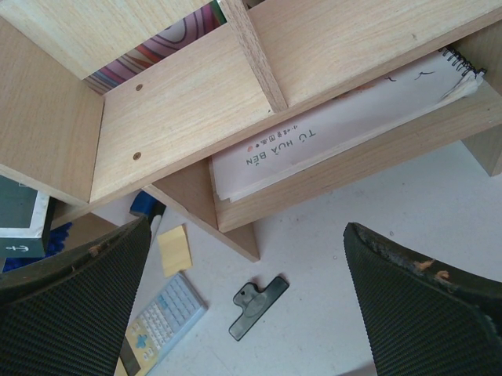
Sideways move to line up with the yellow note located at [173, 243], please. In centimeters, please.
12.9 centimeters to the left.
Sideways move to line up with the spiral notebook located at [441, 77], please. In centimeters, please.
18.7 centimeters to the right.
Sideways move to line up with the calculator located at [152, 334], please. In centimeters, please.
14.1 centimeters to the left.
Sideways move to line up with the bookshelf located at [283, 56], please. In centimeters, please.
2.7 centimeters to the right.
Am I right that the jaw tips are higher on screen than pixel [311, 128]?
No.
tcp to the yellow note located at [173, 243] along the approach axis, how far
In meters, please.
~0.184 meters.
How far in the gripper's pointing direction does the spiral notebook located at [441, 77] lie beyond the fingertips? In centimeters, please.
~19.8 centimeters.
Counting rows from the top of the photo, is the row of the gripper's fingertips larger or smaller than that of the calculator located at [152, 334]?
Smaller.
